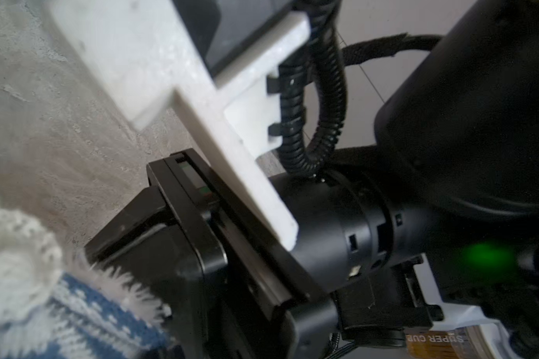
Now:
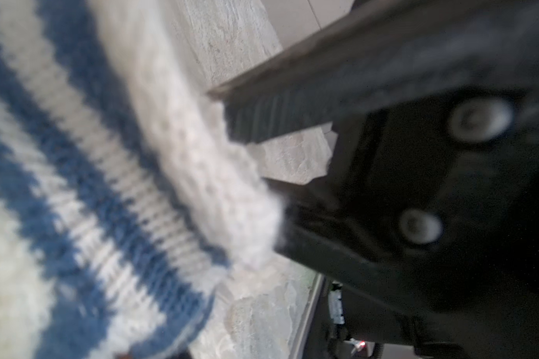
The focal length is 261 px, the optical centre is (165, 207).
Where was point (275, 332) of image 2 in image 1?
hidden
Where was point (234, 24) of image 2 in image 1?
hidden
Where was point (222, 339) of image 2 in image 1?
out of view
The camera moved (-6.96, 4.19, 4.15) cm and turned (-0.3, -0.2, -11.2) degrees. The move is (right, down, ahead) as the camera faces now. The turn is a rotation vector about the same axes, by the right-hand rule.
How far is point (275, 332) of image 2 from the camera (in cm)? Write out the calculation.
Match in image 1: hidden, so can't triangulate
Estimated depth: about 25.5 cm
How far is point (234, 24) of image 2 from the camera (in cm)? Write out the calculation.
Match in image 1: hidden, so can't triangulate
Estimated depth: about 35.1 cm
